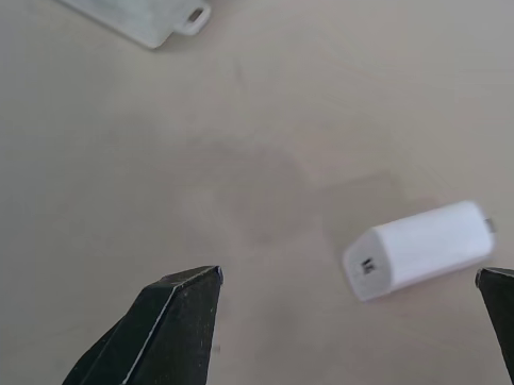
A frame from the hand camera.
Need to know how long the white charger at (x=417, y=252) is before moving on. ~0.058 meters
